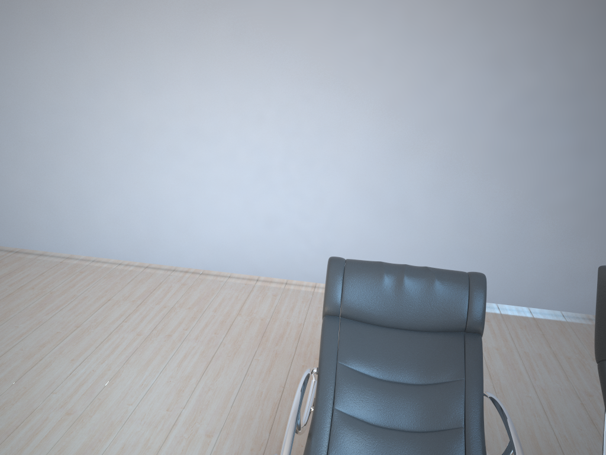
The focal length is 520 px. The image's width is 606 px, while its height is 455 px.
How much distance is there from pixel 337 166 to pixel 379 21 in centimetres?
108

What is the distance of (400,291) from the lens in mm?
2395

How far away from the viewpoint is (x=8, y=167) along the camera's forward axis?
14.8 ft

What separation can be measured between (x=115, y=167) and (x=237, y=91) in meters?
1.24

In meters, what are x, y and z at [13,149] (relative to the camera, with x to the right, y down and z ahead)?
(-2.46, -0.67, 4.46)

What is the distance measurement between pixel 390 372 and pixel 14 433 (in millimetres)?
1881

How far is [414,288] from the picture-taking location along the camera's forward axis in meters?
2.39

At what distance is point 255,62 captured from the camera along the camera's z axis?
394cm

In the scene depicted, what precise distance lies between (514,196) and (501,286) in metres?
0.74

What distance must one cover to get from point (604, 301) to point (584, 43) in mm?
2542

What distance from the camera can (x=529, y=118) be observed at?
149 inches

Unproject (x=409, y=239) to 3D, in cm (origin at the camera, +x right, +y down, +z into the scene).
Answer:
(85, 9, 418)

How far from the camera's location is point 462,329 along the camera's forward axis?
2.34m

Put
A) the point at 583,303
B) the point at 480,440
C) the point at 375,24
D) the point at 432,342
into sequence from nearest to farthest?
the point at 480,440 → the point at 432,342 → the point at 375,24 → the point at 583,303

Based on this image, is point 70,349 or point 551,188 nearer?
point 70,349

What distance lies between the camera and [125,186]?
14.5 feet

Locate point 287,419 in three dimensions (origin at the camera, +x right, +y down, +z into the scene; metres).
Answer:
(-0.08, 1.03, 2.82)

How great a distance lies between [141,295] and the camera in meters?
4.09

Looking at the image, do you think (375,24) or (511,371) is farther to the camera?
(375,24)

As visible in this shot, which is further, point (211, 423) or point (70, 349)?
point (70, 349)

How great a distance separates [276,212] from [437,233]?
130cm

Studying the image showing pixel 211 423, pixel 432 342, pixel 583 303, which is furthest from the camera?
pixel 583 303

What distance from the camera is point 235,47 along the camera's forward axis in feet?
12.9
